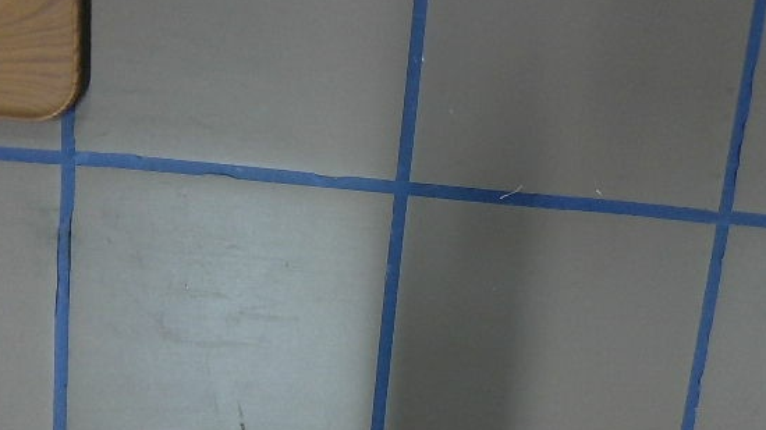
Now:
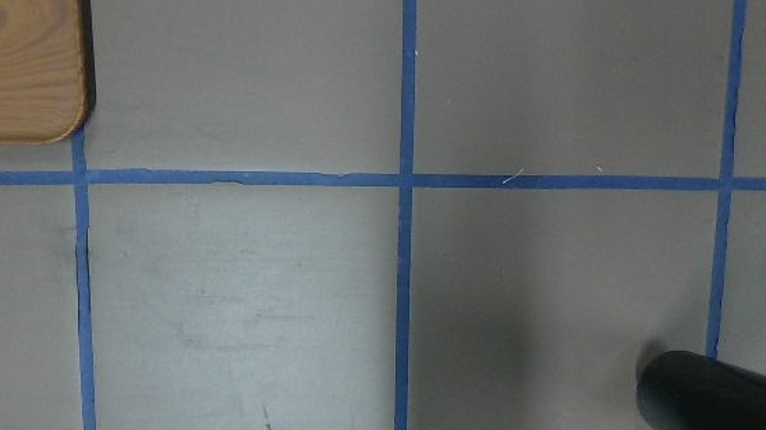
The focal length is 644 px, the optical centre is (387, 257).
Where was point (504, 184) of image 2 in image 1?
[501, 200]
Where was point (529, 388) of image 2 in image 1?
[510, 408]
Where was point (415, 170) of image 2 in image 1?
[412, 178]
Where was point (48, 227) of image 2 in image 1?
[31, 206]
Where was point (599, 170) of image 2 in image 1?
[598, 193]
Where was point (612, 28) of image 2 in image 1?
[623, 50]
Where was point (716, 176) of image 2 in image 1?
[715, 208]
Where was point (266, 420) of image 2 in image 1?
[241, 420]
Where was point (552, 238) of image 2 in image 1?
[545, 258]
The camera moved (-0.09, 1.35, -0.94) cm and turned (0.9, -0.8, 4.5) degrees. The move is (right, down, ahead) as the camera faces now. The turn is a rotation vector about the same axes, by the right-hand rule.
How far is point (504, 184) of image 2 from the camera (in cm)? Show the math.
In image 1: (501, 200)
Lens distortion: small
Corrected for the turn = (501, 200) rotated by (-0.9, 0.8, -4.5) degrees = (506, 201)
Shift in y = 201 - 184 = 17 px
Pixels from centre = 201 - 257 = -56 px
Depth = (focal length * move down - pixels from centre * move ahead) / shift = (644 * 1.35 - (-56) * (-0.94)) / 17 = (869.4 - 52.64) / 17 = 816.76 / 17 = 48.0 cm
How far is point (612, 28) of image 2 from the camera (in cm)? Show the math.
In image 1: (623, 50)
Lens distortion: small
Corrected for the turn = (623, 50) rotated by (-0.9, 0.8, -4.5) degrees = (615, 42)
Shift in y = 42 - 28 = 14 px
Pixels from centre = 42 - 257 = -215 px
Depth = (focal length * move down - pixels from centre * move ahead) / shift = (644 * 1.35 - (-215) * (-0.94)) / 14 = (869.4 - 202.1) / 14 = 667.3 / 14 = 47.7 cm
